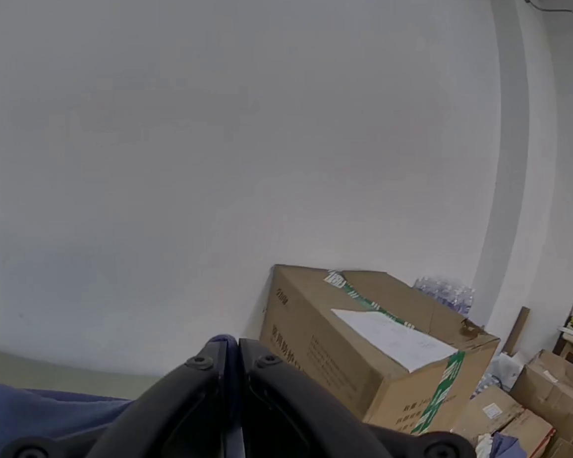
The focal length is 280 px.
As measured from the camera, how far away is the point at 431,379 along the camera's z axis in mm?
534

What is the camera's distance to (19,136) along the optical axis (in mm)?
571

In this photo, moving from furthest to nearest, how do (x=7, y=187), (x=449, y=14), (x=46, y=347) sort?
(x=449, y=14), (x=46, y=347), (x=7, y=187)

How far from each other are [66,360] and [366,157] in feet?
4.584

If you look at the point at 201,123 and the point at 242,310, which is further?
the point at 242,310

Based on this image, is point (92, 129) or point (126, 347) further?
point (126, 347)

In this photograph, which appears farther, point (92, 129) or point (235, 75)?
point (235, 75)

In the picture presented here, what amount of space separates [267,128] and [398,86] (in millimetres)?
628

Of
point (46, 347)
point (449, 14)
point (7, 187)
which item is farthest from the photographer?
point (449, 14)

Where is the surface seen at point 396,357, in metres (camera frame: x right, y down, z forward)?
(0.236, 0.263, 0.525)

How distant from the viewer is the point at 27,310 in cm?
68.1

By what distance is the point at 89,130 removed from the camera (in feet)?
2.198

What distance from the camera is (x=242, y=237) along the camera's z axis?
93.6 cm

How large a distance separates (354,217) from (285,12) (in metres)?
0.811

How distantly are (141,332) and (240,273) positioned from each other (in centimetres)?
42.1

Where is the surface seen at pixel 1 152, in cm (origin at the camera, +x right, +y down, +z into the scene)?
(-89.4, -24.5, 55.3)

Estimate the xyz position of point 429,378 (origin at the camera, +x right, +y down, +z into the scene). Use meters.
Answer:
(0.327, 0.326, 0.527)

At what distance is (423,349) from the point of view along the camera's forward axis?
0.576m

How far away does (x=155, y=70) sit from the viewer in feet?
2.315

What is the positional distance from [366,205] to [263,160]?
45.6cm

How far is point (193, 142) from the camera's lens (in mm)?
804

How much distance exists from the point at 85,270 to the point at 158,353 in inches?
16.12

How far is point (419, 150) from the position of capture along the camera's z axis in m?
1.155
